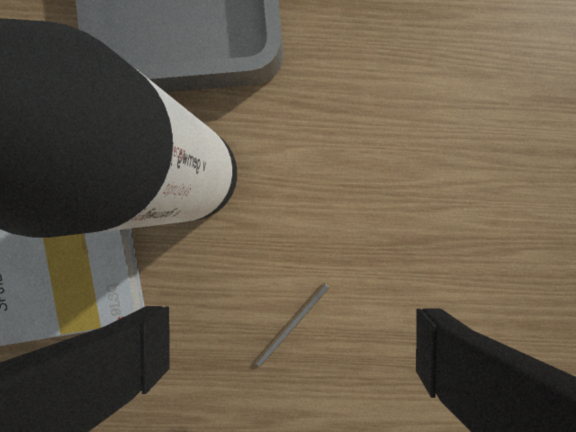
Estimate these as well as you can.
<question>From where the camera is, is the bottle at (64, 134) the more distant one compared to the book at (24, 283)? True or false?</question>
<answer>False</answer>
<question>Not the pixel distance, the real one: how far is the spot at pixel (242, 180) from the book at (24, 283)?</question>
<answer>About 13.9 centimeters</answer>
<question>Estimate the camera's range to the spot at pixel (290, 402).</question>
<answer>About 21.8 centimeters</answer>
